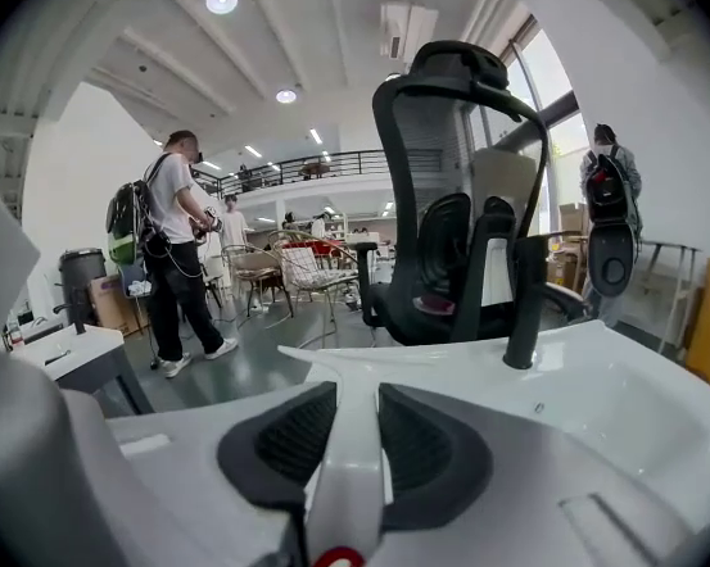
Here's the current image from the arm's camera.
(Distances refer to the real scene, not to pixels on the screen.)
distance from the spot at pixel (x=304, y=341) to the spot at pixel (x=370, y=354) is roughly 1.2 meters
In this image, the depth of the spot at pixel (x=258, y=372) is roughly 1.0 meters.
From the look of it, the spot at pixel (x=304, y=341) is 1.4 meters from the camera.
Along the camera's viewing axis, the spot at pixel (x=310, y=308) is 2.1 meters out.
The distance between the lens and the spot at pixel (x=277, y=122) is 4.1 meters.
